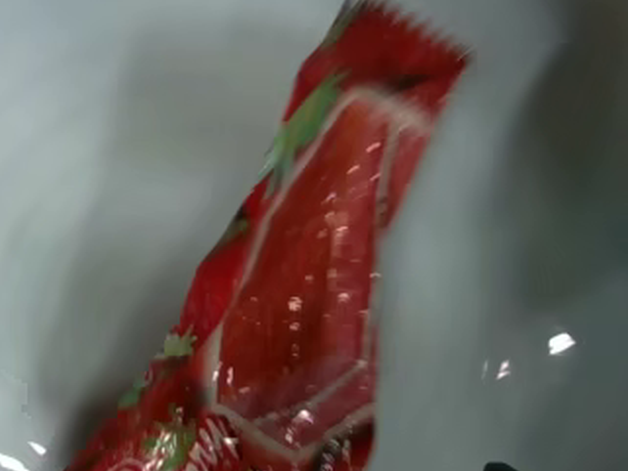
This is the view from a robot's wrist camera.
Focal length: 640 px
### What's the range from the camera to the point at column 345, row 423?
9.8 cm, roughly.

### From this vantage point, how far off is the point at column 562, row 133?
11.4 cm.

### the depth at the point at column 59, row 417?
11.3 cm from the camera.

